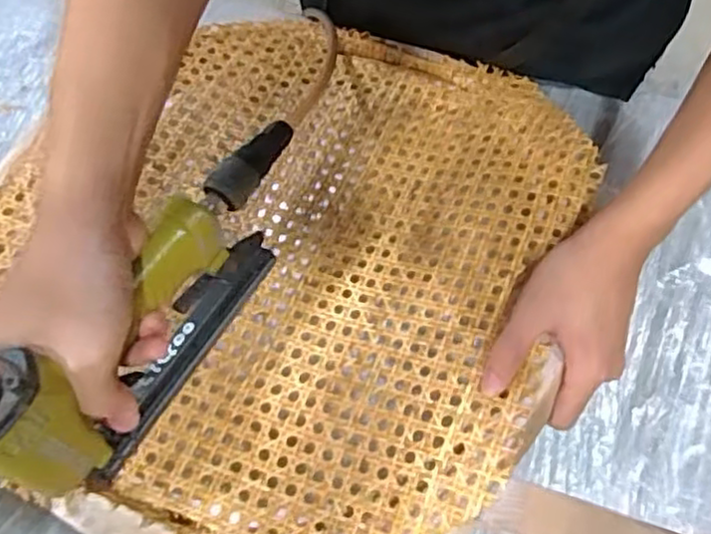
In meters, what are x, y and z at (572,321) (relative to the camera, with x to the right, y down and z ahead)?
(0.138, 0.034, 0.422)

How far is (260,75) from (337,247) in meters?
0.182

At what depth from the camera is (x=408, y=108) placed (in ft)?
1.985

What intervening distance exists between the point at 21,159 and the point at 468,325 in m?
0.360

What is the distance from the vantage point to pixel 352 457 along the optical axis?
0.463 m

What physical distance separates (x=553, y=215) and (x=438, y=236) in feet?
0.289

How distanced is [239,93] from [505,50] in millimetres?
233

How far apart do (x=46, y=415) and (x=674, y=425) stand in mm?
405

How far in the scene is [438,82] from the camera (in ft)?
1.991

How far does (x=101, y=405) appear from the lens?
0.408 metres

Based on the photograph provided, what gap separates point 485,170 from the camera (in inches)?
20.91

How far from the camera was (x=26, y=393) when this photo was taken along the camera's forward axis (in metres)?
0.372

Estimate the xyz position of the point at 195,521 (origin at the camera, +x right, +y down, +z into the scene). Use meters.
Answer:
(-0.093, 0.155, 0.476)

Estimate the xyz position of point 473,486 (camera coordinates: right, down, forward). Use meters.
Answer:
(0.074, 0.129, 0.420)

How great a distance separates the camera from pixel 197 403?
0.512 meters

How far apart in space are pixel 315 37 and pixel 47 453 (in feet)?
1.357

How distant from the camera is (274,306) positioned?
534mm

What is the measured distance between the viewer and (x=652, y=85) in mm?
594
